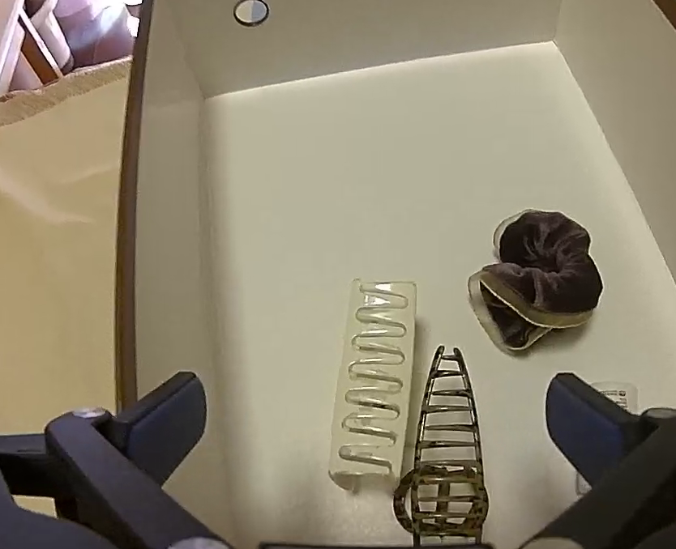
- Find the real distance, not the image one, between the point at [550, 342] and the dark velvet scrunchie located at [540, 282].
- About 4.2 cm apart.
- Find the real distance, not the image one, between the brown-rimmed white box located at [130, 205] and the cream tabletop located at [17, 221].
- About 61.0 cm apart.
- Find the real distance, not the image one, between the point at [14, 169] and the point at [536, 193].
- About 71.6 cm apart.
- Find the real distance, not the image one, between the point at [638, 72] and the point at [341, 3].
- About 17.3 cm apart.
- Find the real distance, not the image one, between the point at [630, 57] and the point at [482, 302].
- About 15.4 cm apart.
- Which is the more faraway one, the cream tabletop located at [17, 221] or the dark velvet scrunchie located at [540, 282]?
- The cream tabletop is deeper.
